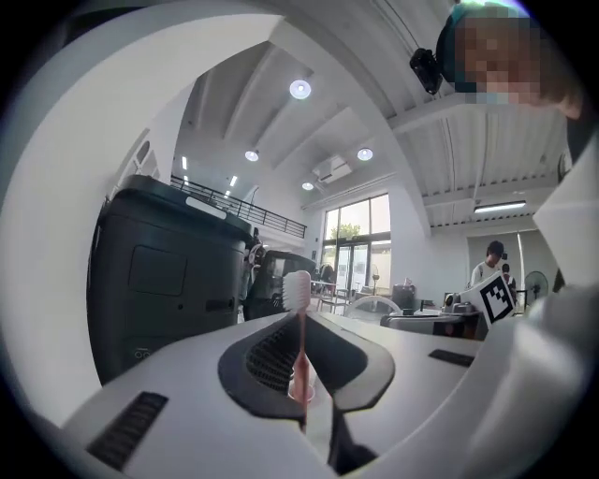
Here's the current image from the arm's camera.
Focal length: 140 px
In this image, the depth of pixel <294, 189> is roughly 23.4 feet.
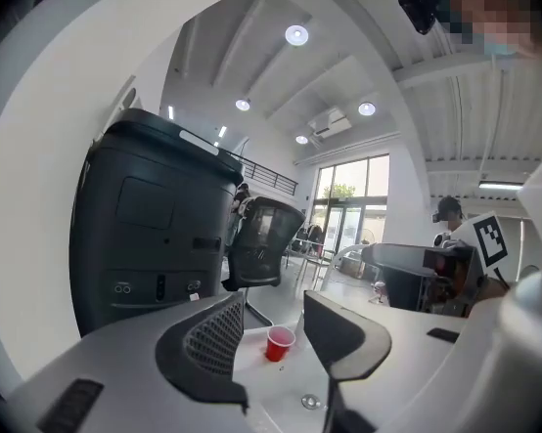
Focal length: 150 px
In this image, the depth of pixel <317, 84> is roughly 12.0 feet.
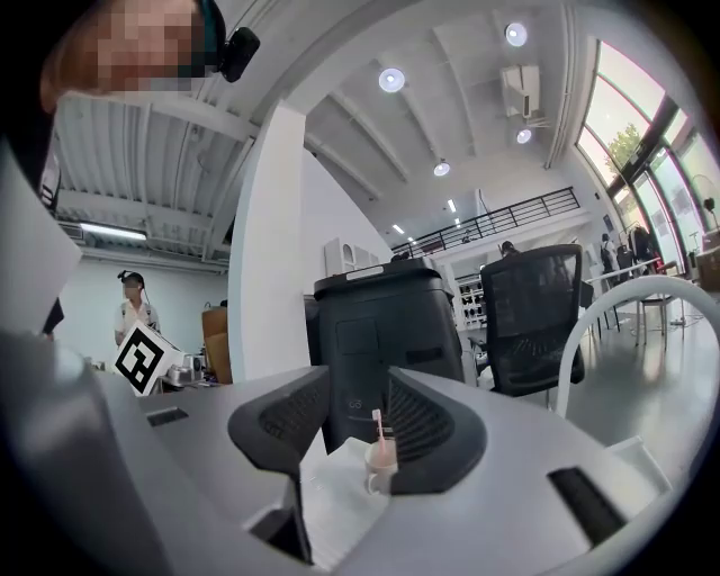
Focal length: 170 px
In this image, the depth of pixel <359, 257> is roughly 7.7 feet.
